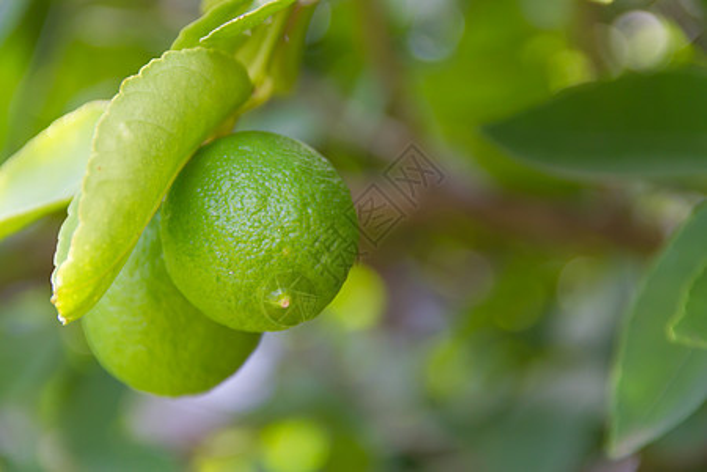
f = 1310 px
Q: What is the depth value of the green leaf at x=140, y=162? Roughly is fine.
A: 26 centimetres, roughly.
Q: Kindly provide the distance between the green leaf at x=140, y=162 and point x=184, y=57. Roughly is fine.
A: My estimate is 3 centimetres.
Q: Give the depth of the unripe lime fruit at x=260, y=232 relative to the camera. Roughly is fine.
A: 28 centimetres, roughly.
Q: which is deeper point x=131, y=195 or point x=51, y=177
A: Point x=51, y=177.
